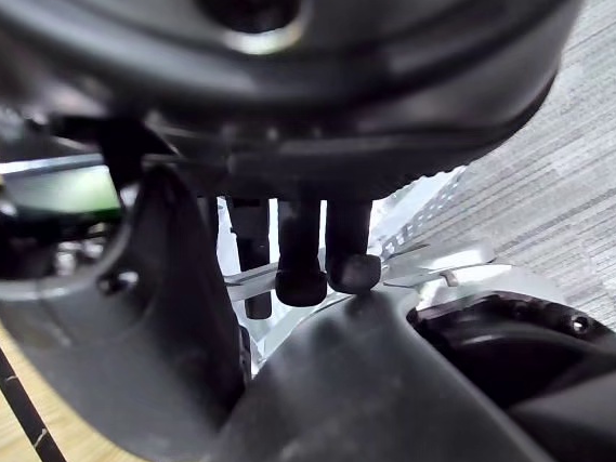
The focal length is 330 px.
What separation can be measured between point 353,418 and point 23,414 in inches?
13.97

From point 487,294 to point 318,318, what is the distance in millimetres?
65

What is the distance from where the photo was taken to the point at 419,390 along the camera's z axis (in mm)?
64

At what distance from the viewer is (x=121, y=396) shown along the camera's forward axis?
0.07m

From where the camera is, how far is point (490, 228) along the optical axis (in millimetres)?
625

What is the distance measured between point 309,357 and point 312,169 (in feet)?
0.17

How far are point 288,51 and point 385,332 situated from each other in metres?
0.07

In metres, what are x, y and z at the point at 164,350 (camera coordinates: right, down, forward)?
(-0.030, 0.025, 0.066)

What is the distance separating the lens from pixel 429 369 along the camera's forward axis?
0.227ft

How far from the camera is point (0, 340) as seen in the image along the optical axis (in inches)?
11.43

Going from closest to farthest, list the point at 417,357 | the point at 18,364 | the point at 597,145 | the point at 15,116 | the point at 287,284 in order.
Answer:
the point at 15,116 → the point at 417,357 → the point at 287,284 → the point at 18,364 → the point at 597,145

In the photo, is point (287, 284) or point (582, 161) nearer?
point (287, 284)

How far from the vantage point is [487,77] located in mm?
52

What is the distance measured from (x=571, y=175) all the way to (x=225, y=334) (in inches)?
28.41

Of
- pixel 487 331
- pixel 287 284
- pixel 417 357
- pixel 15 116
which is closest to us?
pixel 15 116

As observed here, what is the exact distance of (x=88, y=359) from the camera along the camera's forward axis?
0.06 m

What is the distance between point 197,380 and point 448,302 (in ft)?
0.33

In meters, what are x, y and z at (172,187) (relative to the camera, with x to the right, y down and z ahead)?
(-0.025, -0.008, 0.061)

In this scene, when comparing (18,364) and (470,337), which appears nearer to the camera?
(470,337)

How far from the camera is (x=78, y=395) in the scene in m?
0.07

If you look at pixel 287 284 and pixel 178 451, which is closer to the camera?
pixel 178 451

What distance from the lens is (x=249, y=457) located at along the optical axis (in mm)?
66

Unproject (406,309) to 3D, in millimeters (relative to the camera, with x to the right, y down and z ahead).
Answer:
(31, 25, 103)
